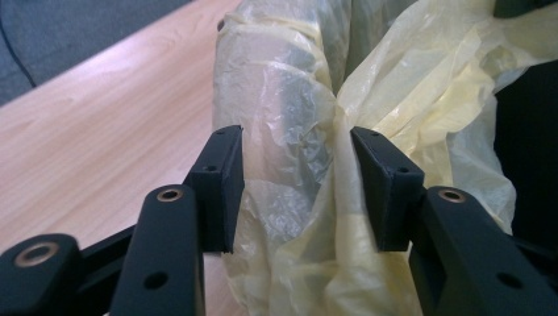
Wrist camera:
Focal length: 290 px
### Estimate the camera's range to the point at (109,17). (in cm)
~120.8 cm.

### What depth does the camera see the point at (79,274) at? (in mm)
~62 mm.

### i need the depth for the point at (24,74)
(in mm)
~1035 mm.

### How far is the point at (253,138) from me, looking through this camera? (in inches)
~5.2 in.

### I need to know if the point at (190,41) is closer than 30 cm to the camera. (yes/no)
No.

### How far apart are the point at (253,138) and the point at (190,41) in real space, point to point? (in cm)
~38.2 cm.

